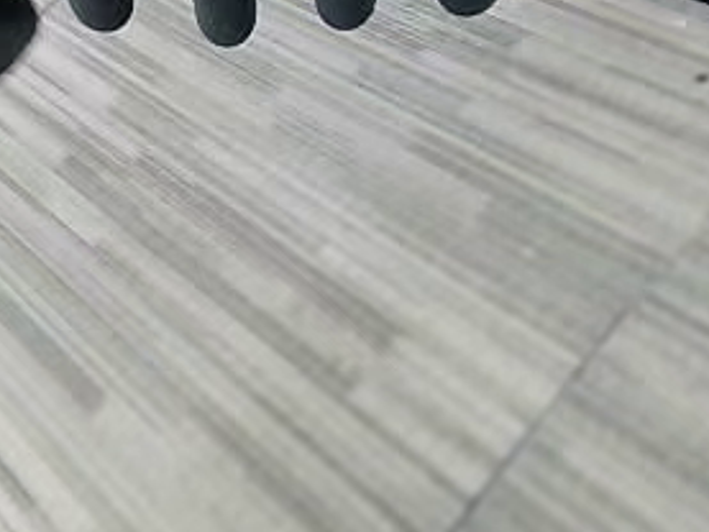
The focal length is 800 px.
**Question:** Depth ordering question: point (x=628, y=425) in front of point (x=582, y=111) relative to the camera? Answer yes or no.
**Answer:** Yes

**Question:** Compute the norm of the vector from point (x=582, y=111) to point (x=628, y=425).
**Answer:** Looks like 33 centimeters.

**Question:** Estimate the camera's range to point (x=438, y=356).
**Answer:** Looks like 82 centimeters.

**Question:** Determine whether point (x=628, y=456) is positioned at a distance of less than 40 centimeters from the camera. Answer yes or no.
**Answer:** No

**Question:** I want to know how far point (x=154, y=60) is from the camera.
**Answer:** Maybe 105 centimeters.

**Question:** How far back from the lens is point (x=131, y=433)?
**Answer:** I'd say 83 centimeters.

